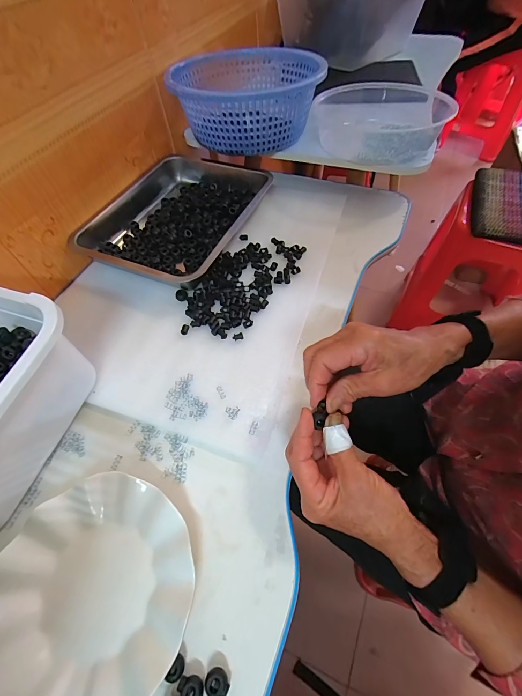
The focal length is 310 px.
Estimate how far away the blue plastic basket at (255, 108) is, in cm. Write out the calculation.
Opposite edges: (163, 77), (326, 76)
True size ≈ 30.4 cm
Apparent size = sqrt((326 - 163)^2 + (77 - 76)^2) = 163 px
Depth = focal length * true size / apparent size = 310 * 30.4 / 163 = 57.8 cm
